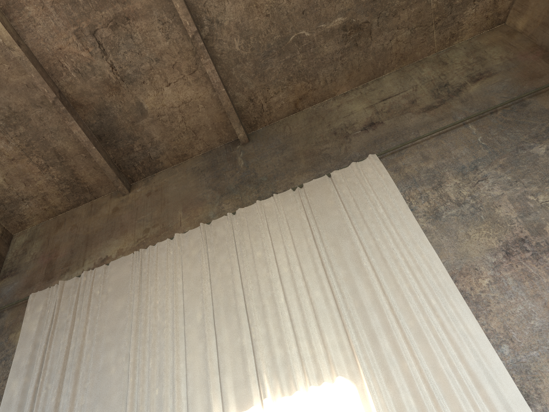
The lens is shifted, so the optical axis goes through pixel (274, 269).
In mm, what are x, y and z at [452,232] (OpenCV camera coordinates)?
(2764, -578, 7327)

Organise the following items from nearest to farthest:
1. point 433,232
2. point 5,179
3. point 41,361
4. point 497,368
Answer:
1. point 497,368
2. point 433,232
3. point 41,361
4. point 5,179

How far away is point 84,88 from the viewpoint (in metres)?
10.00

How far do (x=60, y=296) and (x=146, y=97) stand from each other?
466cm

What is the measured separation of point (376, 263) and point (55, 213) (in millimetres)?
8710

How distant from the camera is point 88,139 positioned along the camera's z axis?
10406 mm

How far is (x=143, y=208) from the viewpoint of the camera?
1090cm

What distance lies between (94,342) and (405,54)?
9.00 meters

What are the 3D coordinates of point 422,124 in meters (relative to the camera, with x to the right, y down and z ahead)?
(2.92, -2.85, 9.27)

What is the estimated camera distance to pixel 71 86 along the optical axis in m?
9.92

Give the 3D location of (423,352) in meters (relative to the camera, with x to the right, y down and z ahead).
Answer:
(1.92, 1.07, 6.10)

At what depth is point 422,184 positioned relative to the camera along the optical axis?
8218 mm

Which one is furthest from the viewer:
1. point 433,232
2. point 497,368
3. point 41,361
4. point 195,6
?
point 195,6

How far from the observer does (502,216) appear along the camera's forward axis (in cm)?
718

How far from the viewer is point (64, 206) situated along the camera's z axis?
39.1 feet

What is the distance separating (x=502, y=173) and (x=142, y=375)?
668cm

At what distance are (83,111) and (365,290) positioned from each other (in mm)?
7491

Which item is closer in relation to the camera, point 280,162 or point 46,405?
point 46,405

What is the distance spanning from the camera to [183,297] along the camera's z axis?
27.4ft

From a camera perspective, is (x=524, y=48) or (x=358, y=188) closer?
(x=358, y=188)

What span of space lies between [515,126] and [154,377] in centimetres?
750

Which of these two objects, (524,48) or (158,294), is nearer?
(158,294)

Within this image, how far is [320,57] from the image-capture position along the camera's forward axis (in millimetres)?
10378
